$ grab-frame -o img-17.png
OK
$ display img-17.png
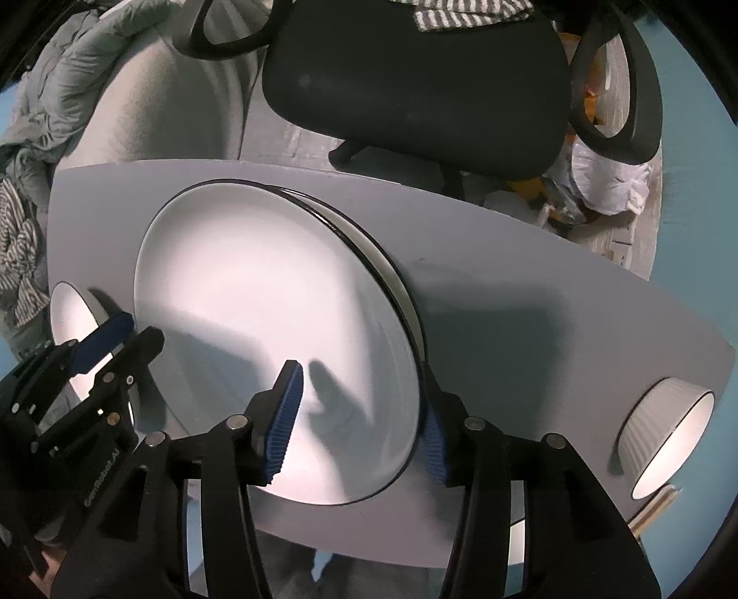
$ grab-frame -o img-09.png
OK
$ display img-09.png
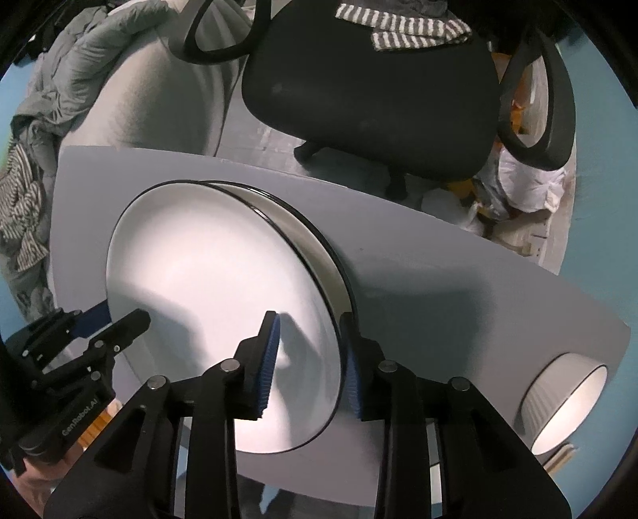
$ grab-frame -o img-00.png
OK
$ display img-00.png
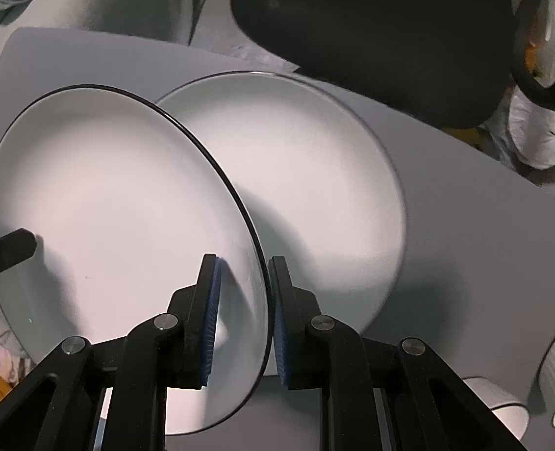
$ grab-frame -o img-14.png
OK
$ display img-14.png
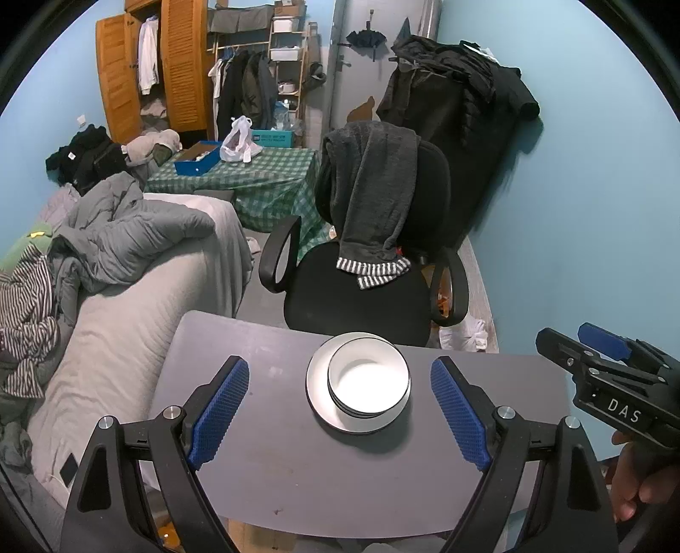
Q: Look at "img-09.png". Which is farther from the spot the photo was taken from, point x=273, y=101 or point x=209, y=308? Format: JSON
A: {"result": "point x=273, y=101"}
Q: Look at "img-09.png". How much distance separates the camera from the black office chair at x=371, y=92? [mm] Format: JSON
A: {"result_mm": 323}
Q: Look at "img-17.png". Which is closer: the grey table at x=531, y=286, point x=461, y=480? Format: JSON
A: {"result": "point x=461, y=480"}
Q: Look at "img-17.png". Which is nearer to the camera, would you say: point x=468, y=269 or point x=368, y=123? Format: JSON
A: {"result": "point x=468, y=269"}
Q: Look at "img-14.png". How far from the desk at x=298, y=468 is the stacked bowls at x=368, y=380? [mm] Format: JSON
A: {"result_mm": 201}
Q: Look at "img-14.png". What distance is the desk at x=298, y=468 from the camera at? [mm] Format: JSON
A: {"result_mm": 349}
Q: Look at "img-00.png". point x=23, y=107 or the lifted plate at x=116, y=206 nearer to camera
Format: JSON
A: {"result": "lifted plate at x=116, y=206"}
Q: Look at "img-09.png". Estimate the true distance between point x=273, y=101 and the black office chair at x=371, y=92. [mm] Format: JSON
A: {"result_mm": 167}
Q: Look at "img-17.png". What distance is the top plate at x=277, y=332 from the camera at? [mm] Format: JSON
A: {"result_mm": 147}
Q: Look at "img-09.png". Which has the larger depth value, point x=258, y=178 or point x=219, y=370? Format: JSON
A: {"result": "point x=258, y=178"}
